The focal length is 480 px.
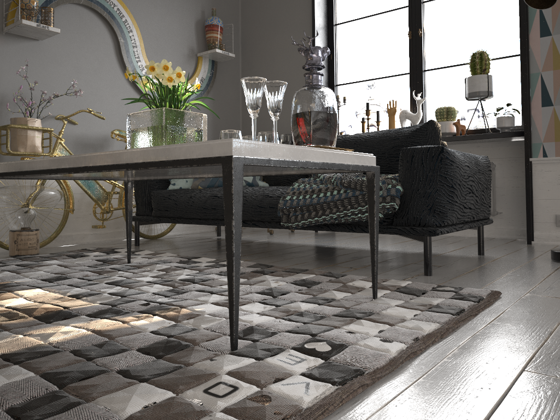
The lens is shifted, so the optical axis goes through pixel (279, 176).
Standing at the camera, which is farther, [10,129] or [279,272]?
[10,129]

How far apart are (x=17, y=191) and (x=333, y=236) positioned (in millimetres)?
2367

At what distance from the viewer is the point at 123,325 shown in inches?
51.8

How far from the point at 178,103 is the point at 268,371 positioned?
1172mm

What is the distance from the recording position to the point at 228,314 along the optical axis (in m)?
1.43

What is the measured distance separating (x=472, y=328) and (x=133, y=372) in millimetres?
897

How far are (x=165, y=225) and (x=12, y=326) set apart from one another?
9.84 ft

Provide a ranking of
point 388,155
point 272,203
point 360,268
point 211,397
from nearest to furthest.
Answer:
point 211,397, point 360,268, point 272,203, point 388,155

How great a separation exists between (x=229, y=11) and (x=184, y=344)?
444cm

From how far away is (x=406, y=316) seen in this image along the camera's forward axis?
140 cm

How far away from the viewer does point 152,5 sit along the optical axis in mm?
4264

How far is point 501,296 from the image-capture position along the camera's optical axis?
5.70 feet

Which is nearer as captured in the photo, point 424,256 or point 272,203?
point 424,256

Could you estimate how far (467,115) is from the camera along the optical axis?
1335 inches

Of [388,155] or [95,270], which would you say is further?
[388,155]

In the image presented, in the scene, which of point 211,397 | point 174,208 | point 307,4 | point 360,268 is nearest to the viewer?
point 211,397

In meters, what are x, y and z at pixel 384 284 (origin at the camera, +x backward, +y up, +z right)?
(-1.87, -0.42, 0.40)

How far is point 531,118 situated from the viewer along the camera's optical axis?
11.1 feet

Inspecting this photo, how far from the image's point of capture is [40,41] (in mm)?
3477

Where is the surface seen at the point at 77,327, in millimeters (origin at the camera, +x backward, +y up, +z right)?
(-1298, -405, -542)

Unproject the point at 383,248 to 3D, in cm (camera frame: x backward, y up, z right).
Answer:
(-317, -47, 68)

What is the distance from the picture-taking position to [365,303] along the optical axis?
5.11ft

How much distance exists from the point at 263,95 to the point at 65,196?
2.26 metres
